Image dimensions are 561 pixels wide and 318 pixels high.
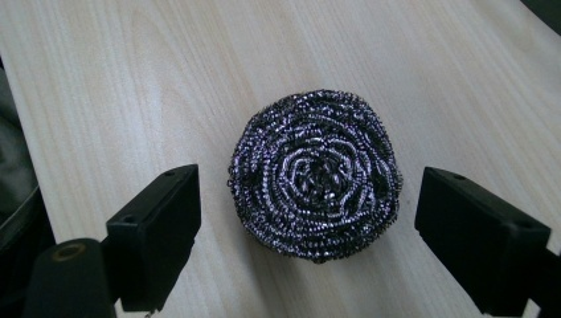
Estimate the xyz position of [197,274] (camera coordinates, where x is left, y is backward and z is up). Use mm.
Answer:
(36, -124, -50)

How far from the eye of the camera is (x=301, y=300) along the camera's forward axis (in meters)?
0.122

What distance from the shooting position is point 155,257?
0.066 meters

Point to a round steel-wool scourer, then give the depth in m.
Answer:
(316,175), 0.090 m

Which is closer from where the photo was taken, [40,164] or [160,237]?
[160,237]

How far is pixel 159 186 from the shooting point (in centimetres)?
7.9

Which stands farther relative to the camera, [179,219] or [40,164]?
[40,164]

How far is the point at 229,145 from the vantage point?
131 mm

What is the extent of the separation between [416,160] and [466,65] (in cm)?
5.2

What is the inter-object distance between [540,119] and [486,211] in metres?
0.098

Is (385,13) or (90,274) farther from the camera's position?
(385,13)

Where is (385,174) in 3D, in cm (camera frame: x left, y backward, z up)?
(-3.3, -9.0, -0.5)

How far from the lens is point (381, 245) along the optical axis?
124 millimetres

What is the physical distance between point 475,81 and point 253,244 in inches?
4.96

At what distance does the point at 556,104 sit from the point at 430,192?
97mm

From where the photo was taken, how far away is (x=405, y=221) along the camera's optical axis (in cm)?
12.5

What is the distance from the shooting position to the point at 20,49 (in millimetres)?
139

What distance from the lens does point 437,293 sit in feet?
0.396
